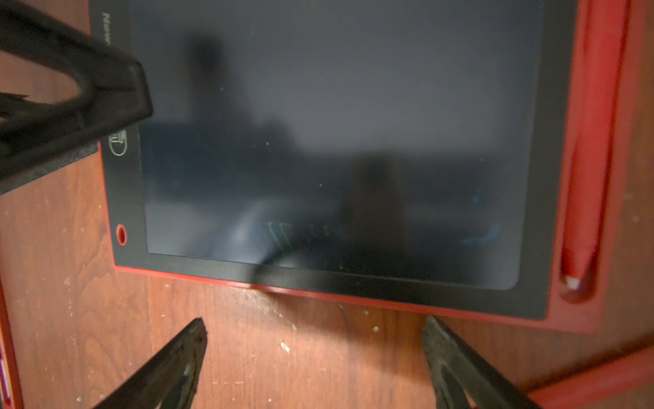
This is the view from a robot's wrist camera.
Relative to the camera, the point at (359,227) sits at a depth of 9.4 cm.
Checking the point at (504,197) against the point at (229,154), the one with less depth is the point at (504,197).
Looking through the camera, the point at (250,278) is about 10.9 cm away.
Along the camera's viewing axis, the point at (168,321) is 12.8 cm out.
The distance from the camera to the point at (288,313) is 10.7 cm.
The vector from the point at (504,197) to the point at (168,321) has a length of 16.9 cm.
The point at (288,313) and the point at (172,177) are 8.4 cm apart.
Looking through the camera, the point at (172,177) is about 11.3 cm away.
